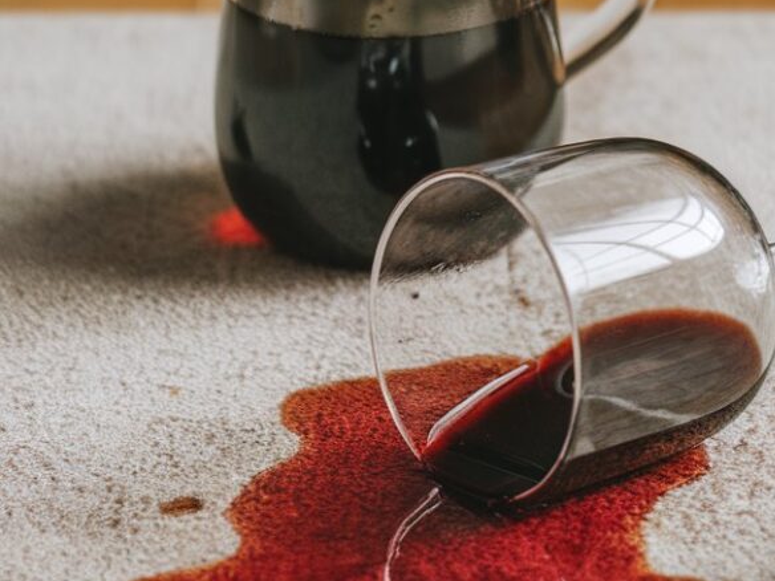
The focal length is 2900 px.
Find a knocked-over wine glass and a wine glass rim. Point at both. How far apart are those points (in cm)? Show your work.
Knocked-over wine glass: at (646, 297), depth ≈ 70.9 cm
Wine glass rim: at (558, 272), depth ≈ 69.4 cm
Gap across the image ≈ 2.3 cm
Depth gap = 70.9 − 69.4 = 1.5 cm
Total distance = √(gap across the image² + depth gap²) = √(2.3² + 1.5²) = 2.7 cm
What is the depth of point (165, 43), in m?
1.037
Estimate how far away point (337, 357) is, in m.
0.814
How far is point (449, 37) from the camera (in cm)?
81.3
